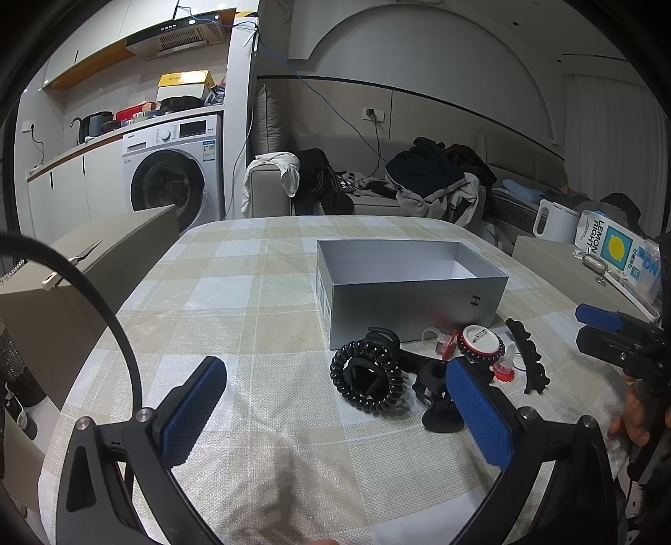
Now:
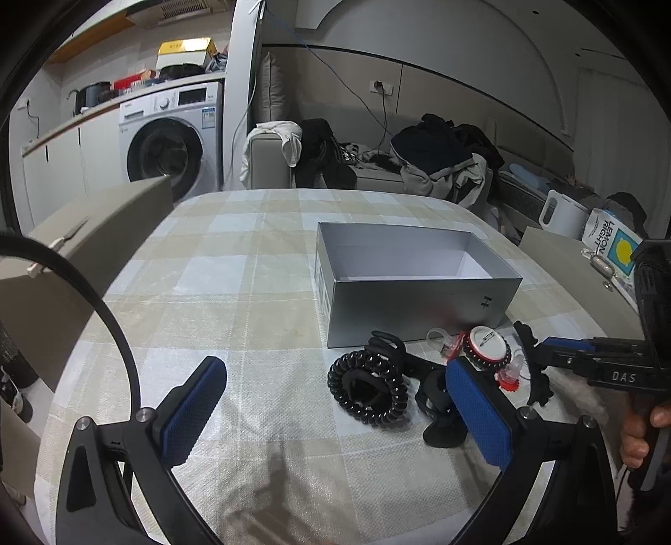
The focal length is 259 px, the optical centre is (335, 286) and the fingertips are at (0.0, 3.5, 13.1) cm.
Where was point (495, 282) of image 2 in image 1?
[481, 281]
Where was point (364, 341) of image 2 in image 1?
[361, 337]
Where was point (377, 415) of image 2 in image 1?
[377, 402]
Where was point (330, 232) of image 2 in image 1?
[328, 247]
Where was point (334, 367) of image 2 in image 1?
[336, 358]
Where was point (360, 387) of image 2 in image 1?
[361, 377]
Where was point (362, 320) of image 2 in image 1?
[360, 320]
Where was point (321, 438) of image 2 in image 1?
[326, 427]
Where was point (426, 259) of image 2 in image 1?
[418, 266]
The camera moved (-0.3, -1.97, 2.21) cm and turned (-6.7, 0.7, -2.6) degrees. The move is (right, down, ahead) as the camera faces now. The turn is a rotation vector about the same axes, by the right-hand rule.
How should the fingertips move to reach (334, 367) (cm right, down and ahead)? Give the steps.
In image 1: (336, 358)
Lens distortion: small
Without the rotation = (336, 358) rotated by (6.7, -0.7, 2.6) degrees = (330, 326)
Shift in y = 326 - 367 = -41 px
Pixels from centre = 326 - 286 = 40 px
Depth = (focal length · move down - pixels from centre · move ahead) / shift = (259 · (-1.97) - 40 · 2.21) / (-41) = (-510.23 - 88.4) / (-41) = -598.63 / (-41) = 14.6 cm
Right of the camera = (x - centre x) · depth / focal length = (334 - 335) · 14.6 / 259 = -0.1 cm
Down from the camera = (y - centre y) · depth / focal length = (367 - 286) · 14.6 / 259 = 4.6 cm
Offset = (right, down, depth) - fingertips = (-0.1, 4.6, 14.6) - (0.0, 3.5, 13.1) = (-0.1, 1.1, 1.5) cm
Between the fingers? maybe
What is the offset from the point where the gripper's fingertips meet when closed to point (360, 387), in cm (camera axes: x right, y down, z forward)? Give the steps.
In image 1: (361, 377)
Lens distortion: small
Without the rotation = (361, 377) rotated by (6.7, -0.7, 2.6) degrees = (354, 345)
Shift in y = 345 - 387 = -42 px
Pixels from centre = 345 - 286 = 59 px
Depth = (focal length · move down - pixels from centre · move ahead) / shift = (259 · (-1.97) - 59 · 2.21) / (-42) = (-510.23 - 130.39) / (-42) = -640.62 / (-42) = 15.3 cm
Right of the camera ≈ 1.6 cm
Down from the camera ≈ 6.3 cm
Offset = (right, down, depth) - fingertips = (1.6, 6.3, 15.3) - (0.0, 3.5, 13.1) = (1.6, 2.8, 2.2) cm
Between the fingers? no
